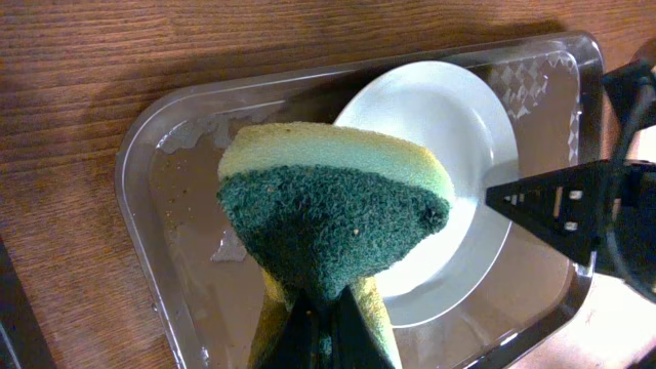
| lens-to-spot at pixel [164, 239] distance | 0.18 metres |
| the spot at pixel [228, 277] camera depth | 0.20 metres |
| camera-to-spot at pixel [79, 227] distance | 0.17 metres |
| the spot at pixel [127, 172] camera depth | 0.16 metres |
| the spot at pixel [455, 221] depth (from camera) | 0.28 metres |
| further back: the spot at pixel [214, 279] or the spot at pixel [237, 86] | the spot at pixel [214, 279] |
| measured distance the spot at pixel [455, 221] to the spot at pixel [228, 277] | 0.18 metres |
